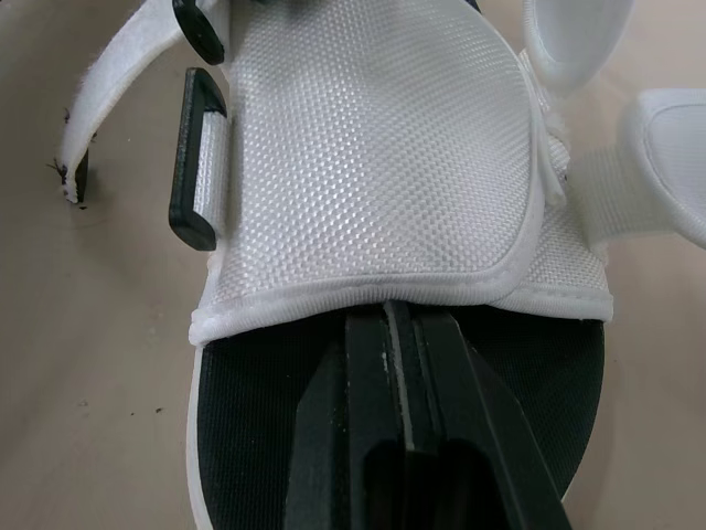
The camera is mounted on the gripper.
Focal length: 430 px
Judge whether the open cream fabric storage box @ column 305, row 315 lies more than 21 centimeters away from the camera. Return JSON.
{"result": null}

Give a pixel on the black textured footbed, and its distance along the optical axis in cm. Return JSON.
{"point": [255, 420], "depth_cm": 9}

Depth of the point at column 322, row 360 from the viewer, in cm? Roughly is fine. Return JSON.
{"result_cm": 8}

